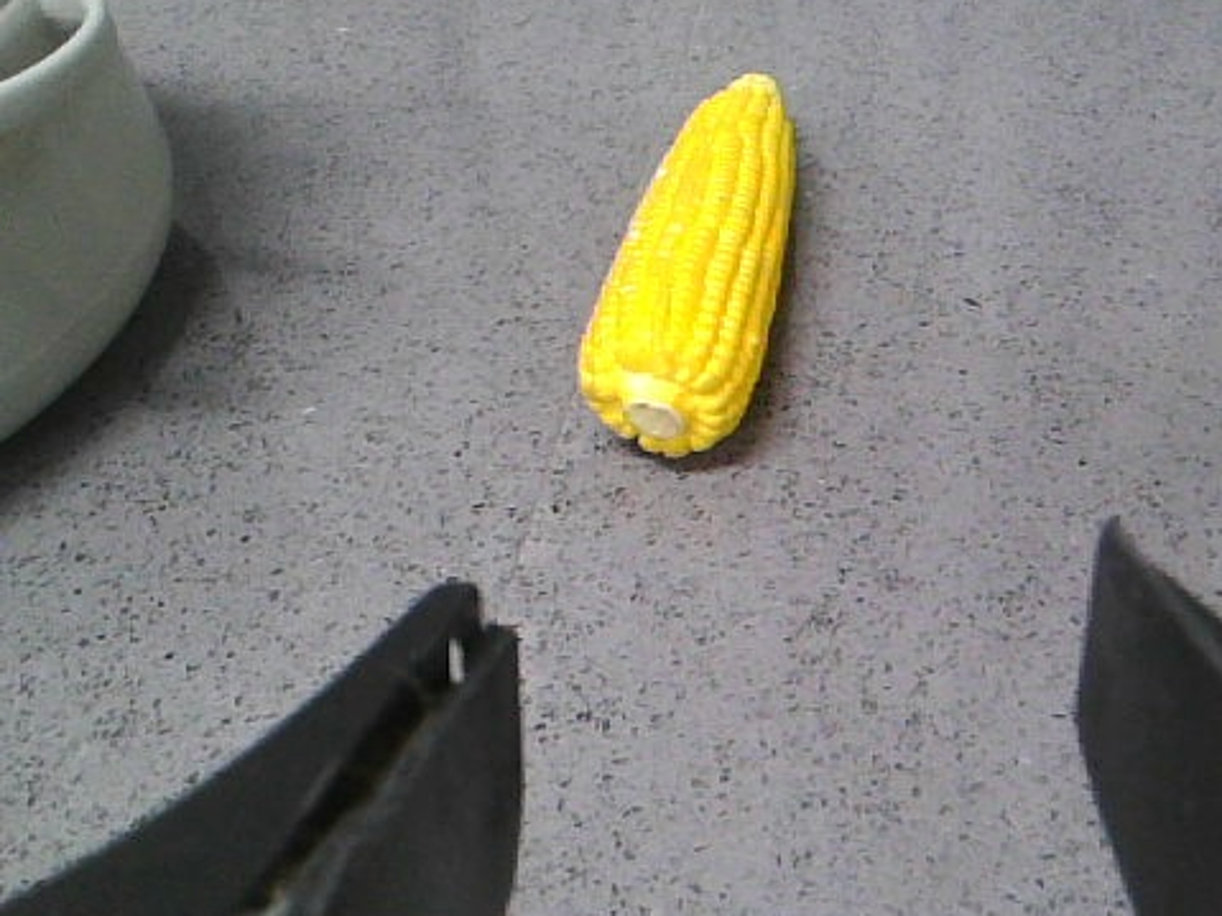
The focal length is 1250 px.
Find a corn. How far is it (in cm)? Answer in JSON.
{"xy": [669, 363], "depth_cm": 34.4}
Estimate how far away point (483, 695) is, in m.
0.10
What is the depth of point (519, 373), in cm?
40.1
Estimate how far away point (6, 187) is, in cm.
33.2
